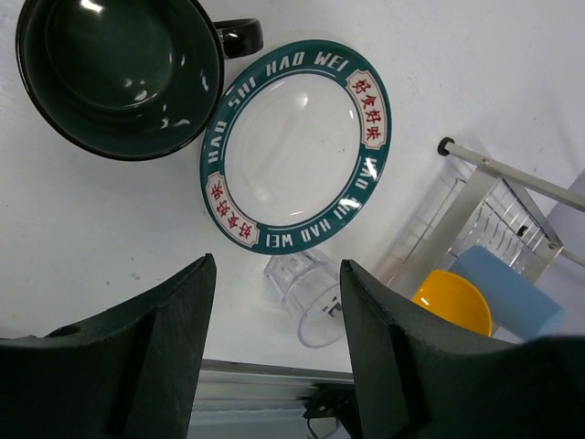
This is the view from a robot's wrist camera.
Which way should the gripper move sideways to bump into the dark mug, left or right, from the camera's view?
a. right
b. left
b. left
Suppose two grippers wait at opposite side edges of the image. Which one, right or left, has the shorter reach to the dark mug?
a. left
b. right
a. left
